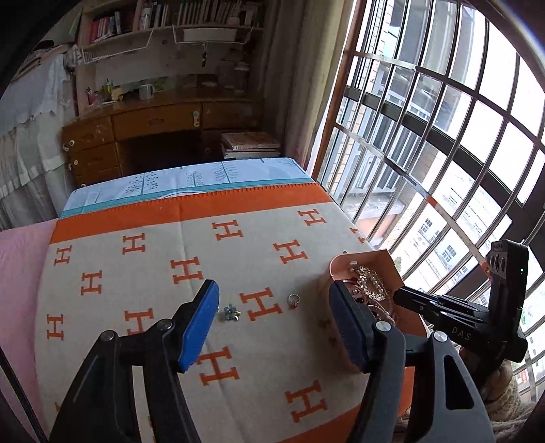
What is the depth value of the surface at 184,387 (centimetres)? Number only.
18.0
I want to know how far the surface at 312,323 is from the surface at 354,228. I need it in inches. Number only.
9.5
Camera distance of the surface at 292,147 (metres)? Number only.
0.822
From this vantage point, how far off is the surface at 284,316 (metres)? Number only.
0.272
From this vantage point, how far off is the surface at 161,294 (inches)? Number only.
10.3
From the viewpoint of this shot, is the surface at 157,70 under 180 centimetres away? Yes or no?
Yes.
